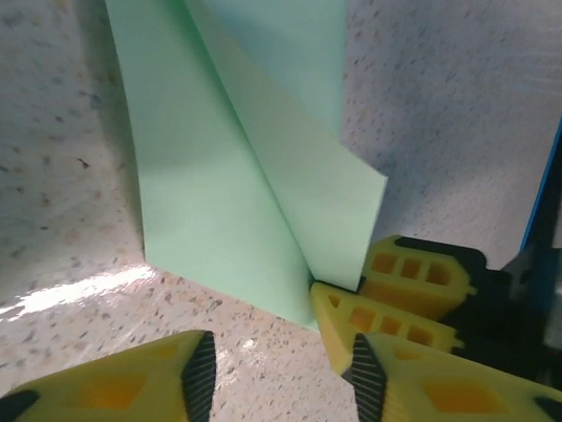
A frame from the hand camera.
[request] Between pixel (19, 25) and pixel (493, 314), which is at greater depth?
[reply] pixel (493, 314)
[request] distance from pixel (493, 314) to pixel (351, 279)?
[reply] roughly 5.6 cm
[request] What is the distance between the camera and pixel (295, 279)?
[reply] roughly 18.3 cm
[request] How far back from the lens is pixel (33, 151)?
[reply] roughly 9.1 cm
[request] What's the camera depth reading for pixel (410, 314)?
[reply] roughly 16.3 cm
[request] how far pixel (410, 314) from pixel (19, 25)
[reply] roughly 15.5 cm
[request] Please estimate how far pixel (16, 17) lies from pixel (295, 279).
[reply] roughly 13.7 cm
